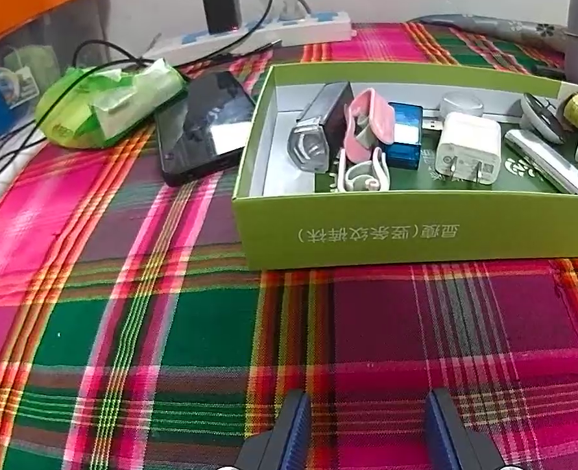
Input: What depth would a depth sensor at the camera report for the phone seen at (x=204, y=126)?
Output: 27.0 centimetres
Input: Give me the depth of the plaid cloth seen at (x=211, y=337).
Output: 15.0 centimetres
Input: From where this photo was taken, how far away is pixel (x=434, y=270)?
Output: 15.6 centimetres
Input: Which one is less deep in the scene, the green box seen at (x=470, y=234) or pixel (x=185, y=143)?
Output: the green box seen at (x=470, y=234)
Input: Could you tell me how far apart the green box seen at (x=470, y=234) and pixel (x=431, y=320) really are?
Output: 3.6 centimetres
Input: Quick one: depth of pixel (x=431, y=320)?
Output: 13.9 centimetres
